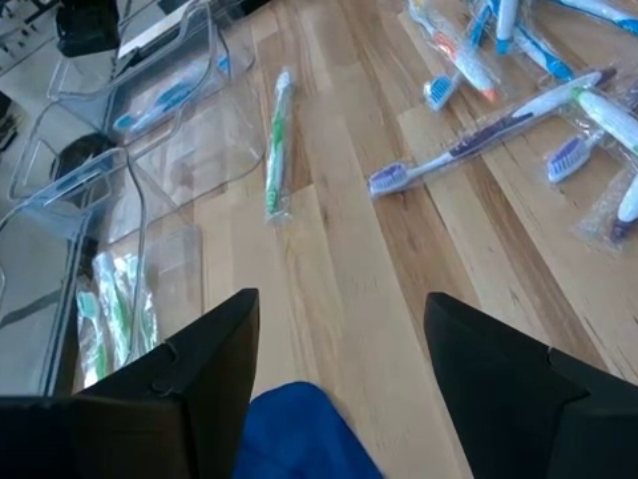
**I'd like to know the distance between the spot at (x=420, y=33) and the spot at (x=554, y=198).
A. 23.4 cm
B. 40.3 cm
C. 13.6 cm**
A. 23.4 cm

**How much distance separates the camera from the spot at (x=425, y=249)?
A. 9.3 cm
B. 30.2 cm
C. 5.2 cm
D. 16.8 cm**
B. 30.2 cm

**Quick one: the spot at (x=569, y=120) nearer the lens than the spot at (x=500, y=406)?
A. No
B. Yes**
A. No

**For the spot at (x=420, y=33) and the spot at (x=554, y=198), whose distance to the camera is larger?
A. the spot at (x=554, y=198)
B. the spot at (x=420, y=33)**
B. the spot at (x=420, y=33)

